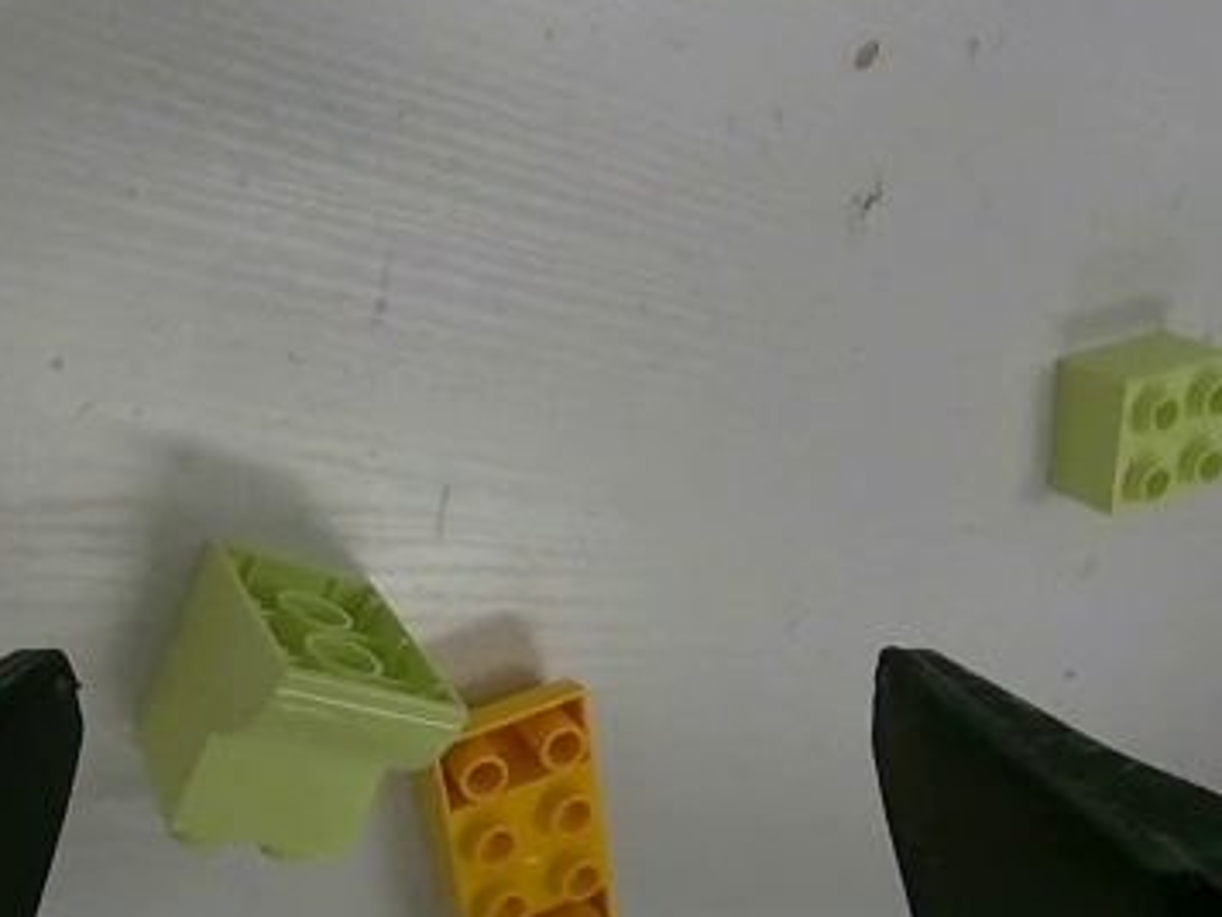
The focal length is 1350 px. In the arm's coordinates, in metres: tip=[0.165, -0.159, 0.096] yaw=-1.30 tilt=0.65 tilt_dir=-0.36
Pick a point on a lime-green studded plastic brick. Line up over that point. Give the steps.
Lime-green studded plastic brick: at (290, 692)
Where the gripper would land: (264, 450)
Offset right in the picture: about -0.008 m
Offset up in the picture: about -0.023 m
Picture right, in the arm's axes = (cos(yaw), sin(yaw)) = (cos(-1.30), sin(-1.30)) = (0.267, -0.964)
Picture up, in the arm's axes = (-sin(yaw), cos(yaw)) = (0.964, 0.267)
Move = offset right * picture right + offset up * picture up = -0.008 * (0.267, -0.964) + (-0.023) * (0.964, 0.267) = (-0.024, 0.002) m
Target = tip + move = (0.165, -0.159) + (-0.024, 0.002) = (0.141, -0.157) m
Length of the move = sqrt((-0.024)^2 + 0.002^2) = 0.024 m
Lined up before the move (within 0.02 m)? 0.024 >= 0.02, so no
